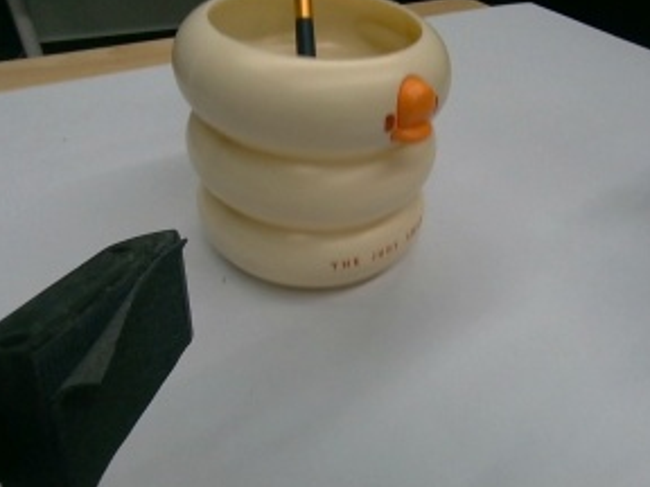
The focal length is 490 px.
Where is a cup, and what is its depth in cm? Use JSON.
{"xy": [310, 134], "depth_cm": 15.4}
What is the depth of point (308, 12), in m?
0.20
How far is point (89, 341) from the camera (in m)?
0.06
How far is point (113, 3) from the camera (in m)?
1.40
